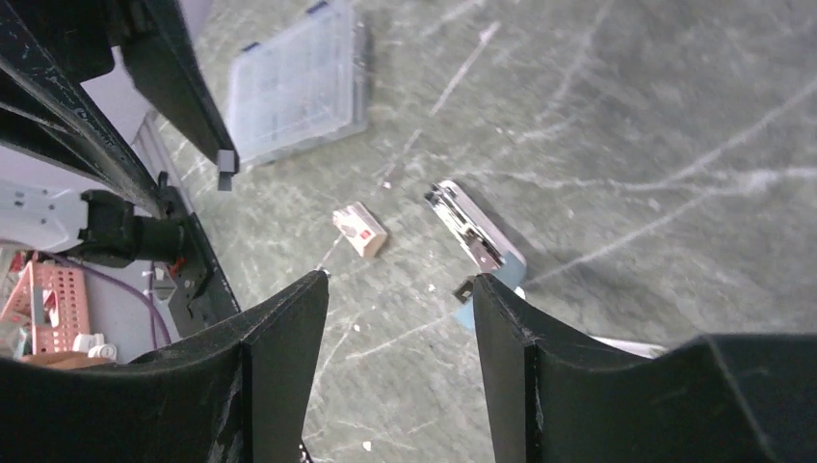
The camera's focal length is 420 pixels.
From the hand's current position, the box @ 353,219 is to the left.
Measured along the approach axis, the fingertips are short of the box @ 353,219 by 186 mm.
